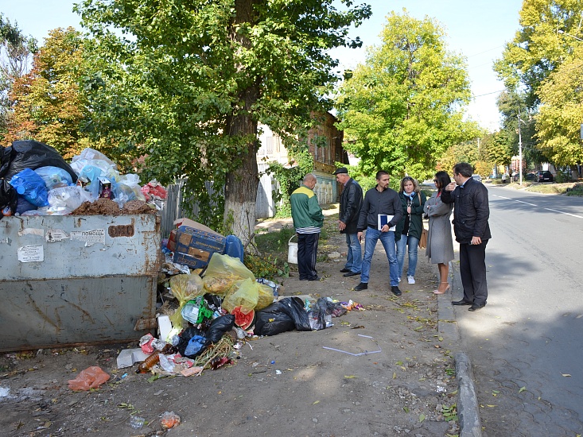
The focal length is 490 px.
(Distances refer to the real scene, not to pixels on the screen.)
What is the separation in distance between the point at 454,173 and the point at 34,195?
5.00 m

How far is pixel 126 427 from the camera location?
3.60 metres

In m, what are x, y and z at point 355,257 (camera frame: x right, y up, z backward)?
(1.14, -0.68, -8.71)

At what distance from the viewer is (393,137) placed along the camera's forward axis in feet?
77.9

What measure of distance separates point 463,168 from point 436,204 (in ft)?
2.52

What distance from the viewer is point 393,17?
24887 mm

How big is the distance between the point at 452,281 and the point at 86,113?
7552mm

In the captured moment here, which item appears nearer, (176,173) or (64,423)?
(64,423)

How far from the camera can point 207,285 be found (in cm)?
549

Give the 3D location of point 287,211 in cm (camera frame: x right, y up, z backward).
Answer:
(-18, 31, -2261)

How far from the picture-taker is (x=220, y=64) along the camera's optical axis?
324 inches

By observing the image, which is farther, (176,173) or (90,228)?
(176,173)

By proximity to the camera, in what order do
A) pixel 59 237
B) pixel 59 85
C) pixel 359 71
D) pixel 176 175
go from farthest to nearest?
pixel 359 71
pixel 59 85
pixel 176 175
pixel 59 237

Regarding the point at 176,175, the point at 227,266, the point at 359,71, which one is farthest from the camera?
the point at 359,71

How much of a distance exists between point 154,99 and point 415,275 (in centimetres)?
557

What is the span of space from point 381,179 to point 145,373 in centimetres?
432

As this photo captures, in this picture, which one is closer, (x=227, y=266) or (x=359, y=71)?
(x=227, y=266)

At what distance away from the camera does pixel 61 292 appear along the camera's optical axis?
461cm

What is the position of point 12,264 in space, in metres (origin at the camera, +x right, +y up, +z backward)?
(-2.53, -0.42, -4.44)

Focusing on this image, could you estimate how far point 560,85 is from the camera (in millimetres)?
36673

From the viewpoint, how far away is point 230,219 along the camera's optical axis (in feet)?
30.2

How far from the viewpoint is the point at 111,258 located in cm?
467

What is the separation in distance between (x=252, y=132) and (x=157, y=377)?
5.64m
